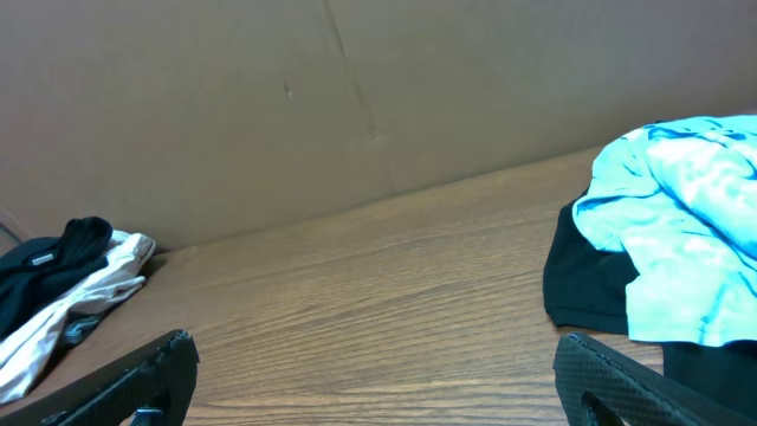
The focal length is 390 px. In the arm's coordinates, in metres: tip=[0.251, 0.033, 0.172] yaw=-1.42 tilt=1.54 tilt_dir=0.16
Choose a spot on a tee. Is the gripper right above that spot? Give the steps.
Tee: pixel (685, 225)
Going straight down, the gripper lands: below the image
Offset right in the image: about 0.227 m
Offset up in the image: about 0.223 m
Image right, in the arm's axes = (cos(yaw), sin(yaw)) = (cos(-1.42), sin(-1.42)) = (0.150, -0.989)
Image up, in the arm's axes = (-sin(yaw), cos(yaw)) = (0.989, 0.150)
Move = offset right * image right + offset up * image up = 0.227 * (0.150, -0.989) + 0.223 * (0.989, 0.150) = (0.255, -0.191) m
Target = tip + move = (0.251, 0.033) + (0.255, -0.191) = (0.506, -0.158) m
Length of the move = sqrt(0.255^2 + (-0.191)^2) = 0.319 m
Lined up (within 0.02 m)? 0.319 >= 0.02, so no
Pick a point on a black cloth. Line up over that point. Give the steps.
Black cloth: pixel (593, 290)
Going straight down, the gripper lands: below the image
Offset right in the image: about 0.129 m
Offset up in the image: about 0.184 m
Image right, in the arm's axes = (cos(yaw), sin(yaw)) = (cos(-1.42), sin(-1.42)) = (0.150, -0.989)
Image up, in the arm's axes = (-sin(yaw), cos(yaw)) = (0.989, 0.150)
Move = offset right * image right + offset up * image up = 0.129 * (0.150, -0.989) + 0.184 * (0.989, 0.150) = (0.201, -0.100) m
Target = tip + move = (0.251, 0.033) + (0.201, -0.100) = (0.452, -0.067) m
Length of the move = sqrt(0.201^2 + (-0.100)^2) = 0.225 m
Already lined up (within 0.02 m)? 0.225 >= 0.02, so no
